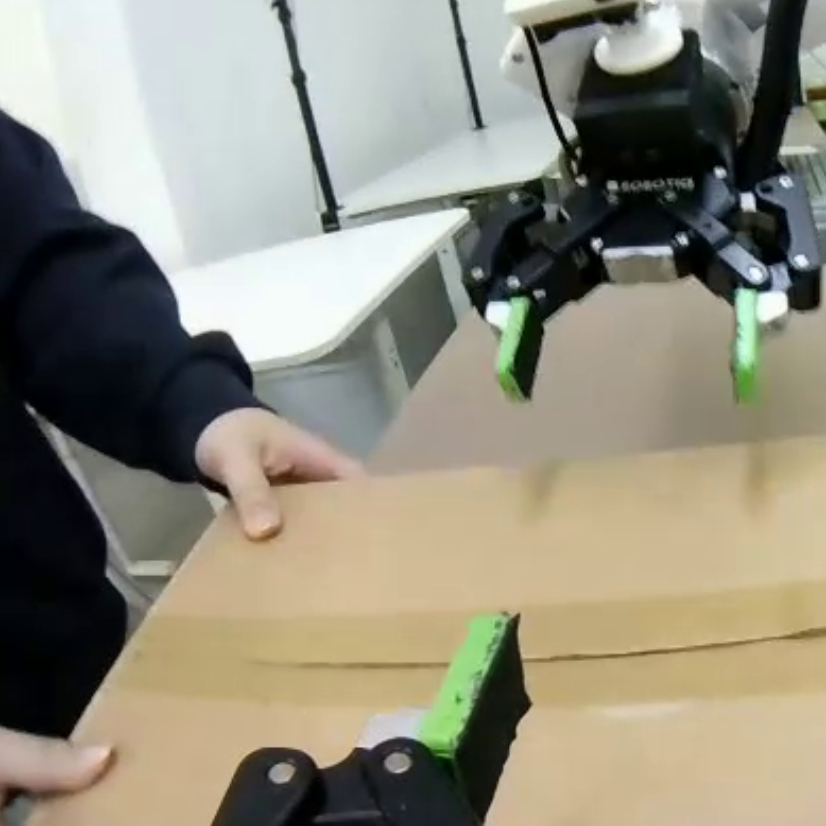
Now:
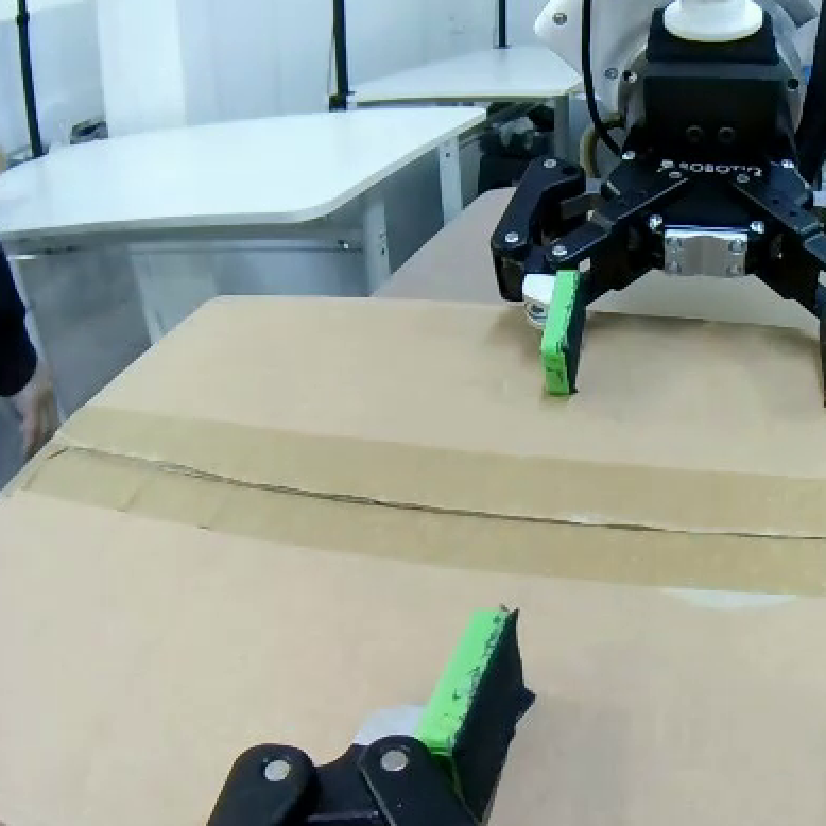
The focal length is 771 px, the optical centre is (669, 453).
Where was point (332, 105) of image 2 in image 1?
[324, 224]
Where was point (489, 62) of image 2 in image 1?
[471, 147]
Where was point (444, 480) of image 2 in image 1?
[440, 645]
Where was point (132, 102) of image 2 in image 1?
hidden
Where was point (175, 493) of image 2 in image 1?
[243, 683]
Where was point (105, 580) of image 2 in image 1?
[204, 759]
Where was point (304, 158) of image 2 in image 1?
[306, 291]
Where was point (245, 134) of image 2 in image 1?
[247, 271]
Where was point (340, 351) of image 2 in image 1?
[350, 538]
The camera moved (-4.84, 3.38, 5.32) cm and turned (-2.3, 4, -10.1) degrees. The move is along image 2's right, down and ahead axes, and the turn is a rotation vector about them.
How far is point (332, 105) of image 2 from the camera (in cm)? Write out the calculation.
Same point in image 1: (324, 224)
Lens distortion: too large to triangulate
Estimated depth: about 150.6 cm
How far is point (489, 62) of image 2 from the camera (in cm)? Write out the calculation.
Same point in image 1: (471, 147)
Lens distortion: too large to triangulate
Estimated depth: about 195.4 cm
